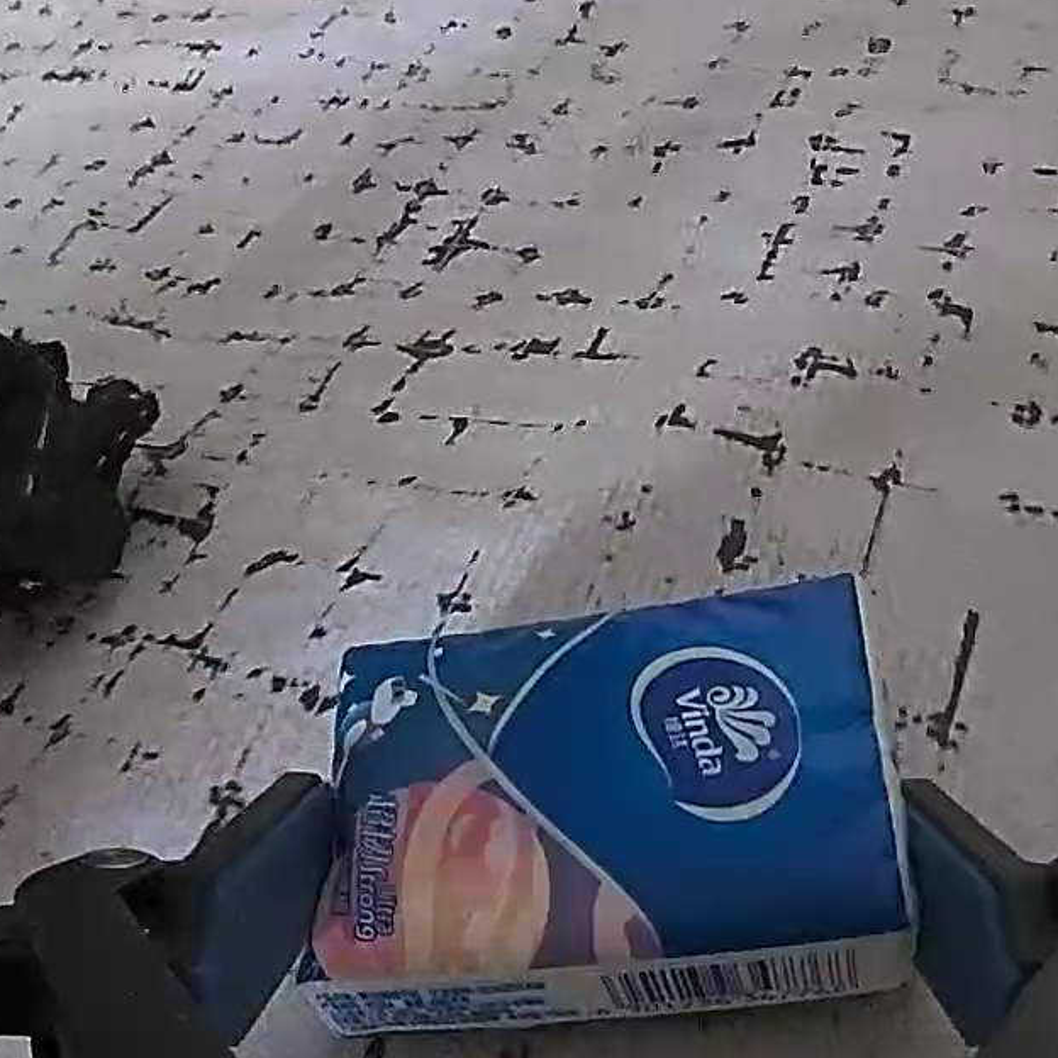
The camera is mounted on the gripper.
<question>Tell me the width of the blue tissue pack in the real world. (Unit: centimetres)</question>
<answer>Best guess: 6.0cm.</answer>
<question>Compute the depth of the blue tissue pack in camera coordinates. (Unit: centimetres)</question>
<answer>Close to 12.9cm.</answer>
